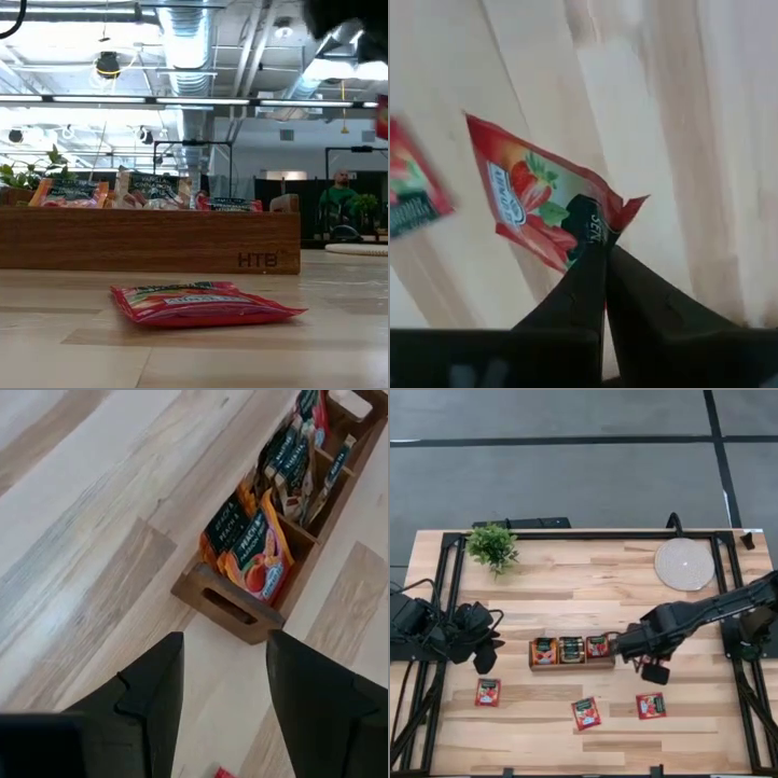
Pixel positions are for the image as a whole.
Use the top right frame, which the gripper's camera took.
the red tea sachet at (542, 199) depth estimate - 4.7 inches
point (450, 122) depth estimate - 8.8 inches
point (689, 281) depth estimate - 11.9 inches
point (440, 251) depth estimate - 10.2 inches
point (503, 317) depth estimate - 11.5 inches
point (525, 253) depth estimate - 10.6 inches
